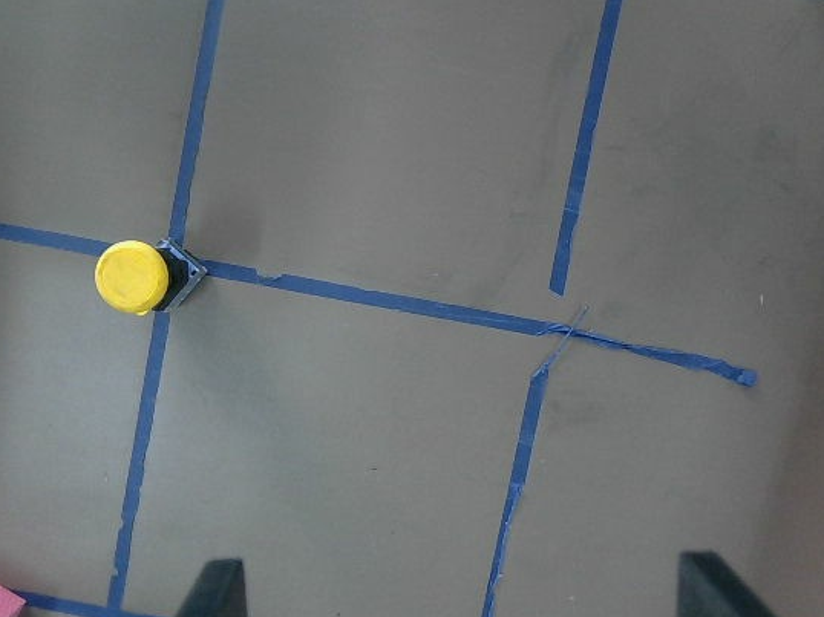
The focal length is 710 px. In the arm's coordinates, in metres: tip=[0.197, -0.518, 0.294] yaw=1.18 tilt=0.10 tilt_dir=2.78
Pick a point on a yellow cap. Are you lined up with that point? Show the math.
Yellow cap: at (130, 271)
Spot straight below the gripper: (429, 405)
Gap right in the image ≈ -0.158 m
Gap up in the image ≈ 0.083 m
Image right, in the arm's axes = (cos(yaw), sin(yaw)) = (cos(1.18), sin(1.18)) = (0.381, 0.925)
Image up, in the arm's axes = (-sin(yaw), cos(yaw)) = (-0.925, 0.381)
Move = gap right × image right + gap up × image up = -0.158 × (0.381, 0.925) + 0.083 × (-0.925, 0.381) = (-0.137, -0.115) m
New position = tip + move = (0.197, -0.518) + (-0.137, -0.115) = (0.060, -0.633) m
Length of the move = √((-0.137)² + (-0.115)²) = 0.179 m
Lined up (within 0.02 m)? 0.179 ≥ 0.02, so no
